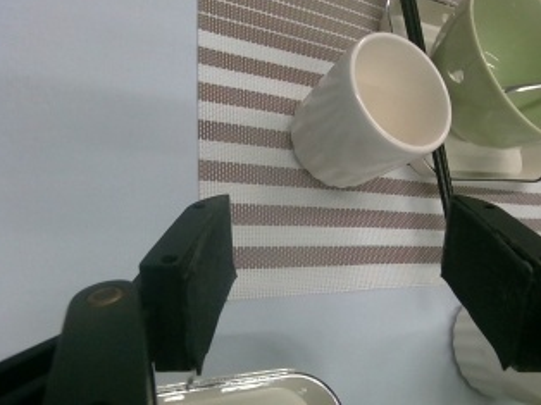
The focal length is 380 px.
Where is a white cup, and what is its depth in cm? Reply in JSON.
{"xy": [371, 121], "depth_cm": 16.2}
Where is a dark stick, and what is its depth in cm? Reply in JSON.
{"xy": [412, 19], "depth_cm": 26.8}
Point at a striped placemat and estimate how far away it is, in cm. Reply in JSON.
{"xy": [324, 238], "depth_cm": 21.6}
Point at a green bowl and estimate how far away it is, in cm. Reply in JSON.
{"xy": [503, 47], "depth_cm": 29.2}
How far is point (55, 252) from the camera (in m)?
0.155
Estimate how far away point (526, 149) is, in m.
0.320
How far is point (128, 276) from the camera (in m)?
0.165
